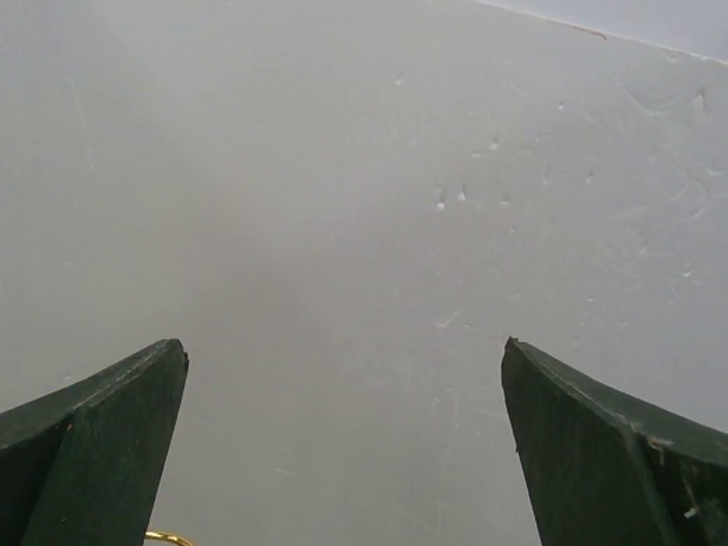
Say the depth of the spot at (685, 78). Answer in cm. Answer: I'd estimate 31.9 cm.
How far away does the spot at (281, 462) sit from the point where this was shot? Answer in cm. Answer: 43.3 cm from the camera.
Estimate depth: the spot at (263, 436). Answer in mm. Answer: Its depth is about 430 mm.
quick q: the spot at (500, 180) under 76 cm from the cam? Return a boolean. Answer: true
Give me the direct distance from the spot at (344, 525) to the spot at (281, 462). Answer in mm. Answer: Roughly 73 mm in a straight line.
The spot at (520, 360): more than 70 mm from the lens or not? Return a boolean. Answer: true
